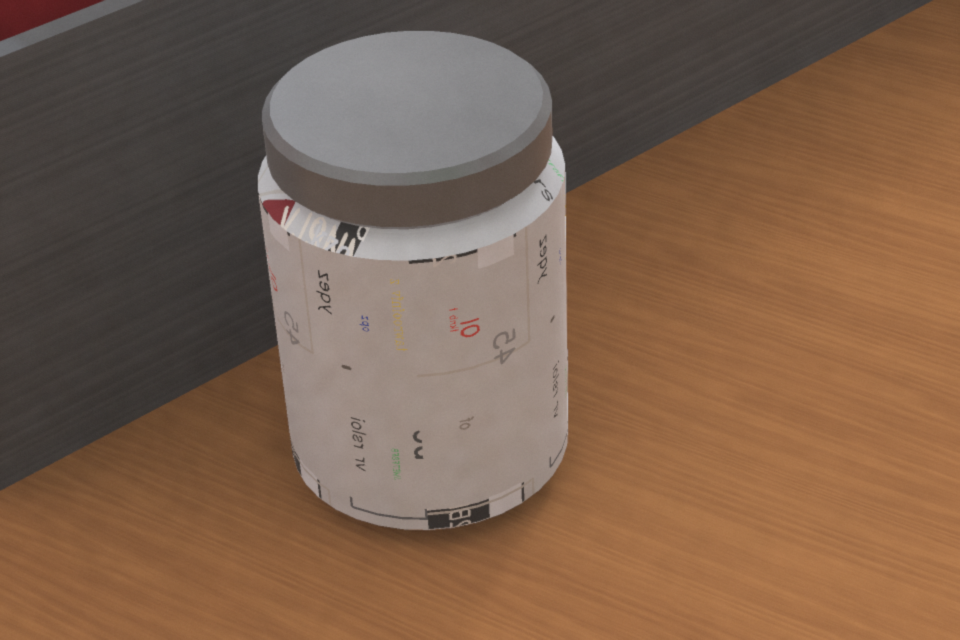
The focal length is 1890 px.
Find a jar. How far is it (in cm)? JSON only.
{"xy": [418, 276], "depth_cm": 42.4}
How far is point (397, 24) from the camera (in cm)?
51.6
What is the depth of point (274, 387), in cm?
52.7
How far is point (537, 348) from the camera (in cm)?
45.4
